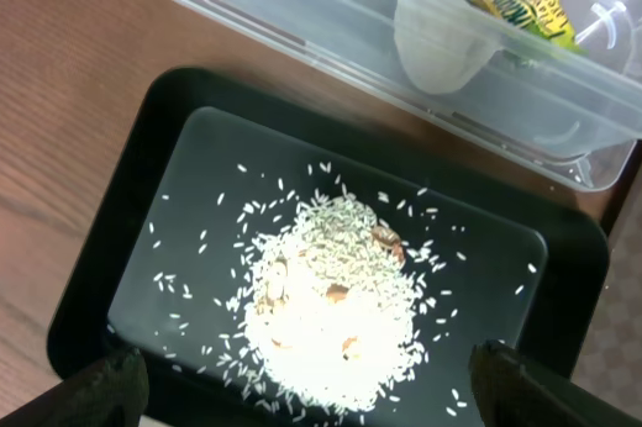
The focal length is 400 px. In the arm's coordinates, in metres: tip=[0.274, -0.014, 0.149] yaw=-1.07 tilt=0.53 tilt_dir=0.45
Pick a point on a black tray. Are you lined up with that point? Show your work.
Black tray: pixel (93, 267)
Spot straight below the gripper: (296, 296)
Error right in the image: about -0.114 m
Error up in the image: about 0.018 m
Image right, in the arm's axes = (cos(yaw), sin(yaw)) = (cos(-1.07), sin(-1.07)) = (0.480, -0.877)
Image up, in the arm's axes = (-sin(yaw), cos(yaw)) = (0.877, 0.480)
Move = error right * image right + error up * image up = -0.114 * (0.480, -0.877) + 0.018 * (0.877, 0.480) = (-0.039, 0.109) m
Goal = tip + move = (0.274, -0.014) + (-0.039, 0.109) = (0.235, 0.095) m
Distance to move = sqrt((-0.039)^2 + 0.109^2) = 0.116 m
Lined up (within 0.02 m)? 0.116 >= 0.02, so no
